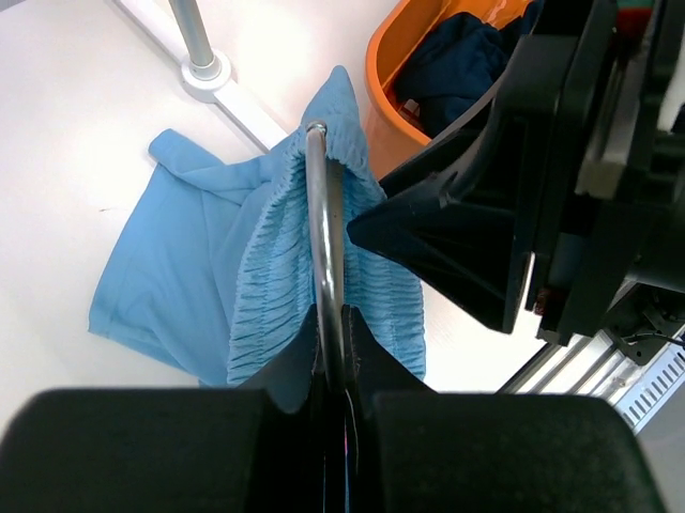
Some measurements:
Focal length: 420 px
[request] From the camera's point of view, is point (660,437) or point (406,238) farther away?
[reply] point (660,437)
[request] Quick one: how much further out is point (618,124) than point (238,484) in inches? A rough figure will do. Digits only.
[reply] 2
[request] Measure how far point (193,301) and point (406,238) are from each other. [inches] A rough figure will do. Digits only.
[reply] 13
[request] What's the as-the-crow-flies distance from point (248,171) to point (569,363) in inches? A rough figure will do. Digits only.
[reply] 17
